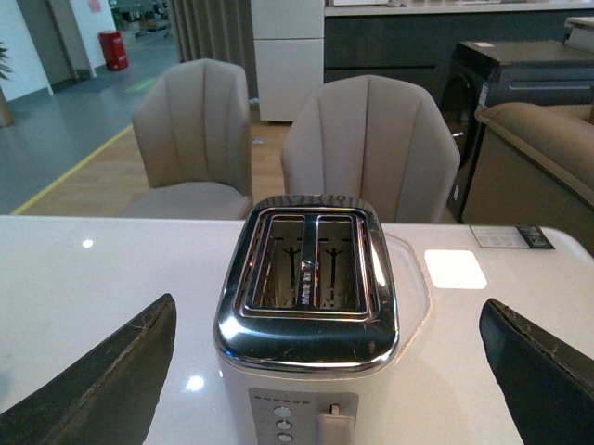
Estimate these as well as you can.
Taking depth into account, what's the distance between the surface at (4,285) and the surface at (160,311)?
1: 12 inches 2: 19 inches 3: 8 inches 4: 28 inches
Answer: 4: 28 inches
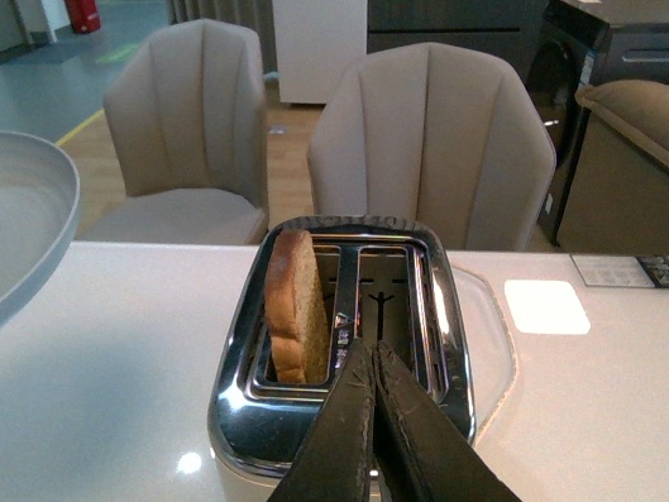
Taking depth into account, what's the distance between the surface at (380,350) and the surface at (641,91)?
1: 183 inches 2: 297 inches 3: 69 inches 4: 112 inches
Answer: 3: 69 inches
